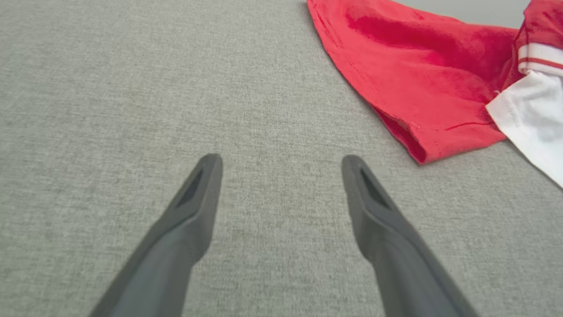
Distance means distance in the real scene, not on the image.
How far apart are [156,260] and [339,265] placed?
0.097m

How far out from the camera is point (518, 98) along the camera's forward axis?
8.82 inches

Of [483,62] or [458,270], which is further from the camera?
[483,62]

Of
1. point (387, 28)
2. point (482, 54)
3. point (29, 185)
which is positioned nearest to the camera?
point (29, 185)

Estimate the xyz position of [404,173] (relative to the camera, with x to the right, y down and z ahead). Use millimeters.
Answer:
(72, 8, 188)

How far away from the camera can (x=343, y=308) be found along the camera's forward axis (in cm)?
13.6

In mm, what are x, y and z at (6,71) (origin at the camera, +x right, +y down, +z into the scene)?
(-161, -51, 187)

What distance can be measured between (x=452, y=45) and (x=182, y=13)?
0.789 ft

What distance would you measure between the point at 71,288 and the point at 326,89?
0.182m

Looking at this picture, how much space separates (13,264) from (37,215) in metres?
0.021

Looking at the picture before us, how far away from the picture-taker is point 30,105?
6.80 inches

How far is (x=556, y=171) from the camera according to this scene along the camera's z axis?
0.701ft

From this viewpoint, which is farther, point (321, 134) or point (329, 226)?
point (321, 134)

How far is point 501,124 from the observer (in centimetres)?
23.0

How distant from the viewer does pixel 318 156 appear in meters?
0.184

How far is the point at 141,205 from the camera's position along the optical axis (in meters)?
0.147

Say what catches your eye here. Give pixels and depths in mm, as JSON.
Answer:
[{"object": "garment", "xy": [430, 74], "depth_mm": 259}]

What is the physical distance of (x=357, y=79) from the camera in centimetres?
24.0
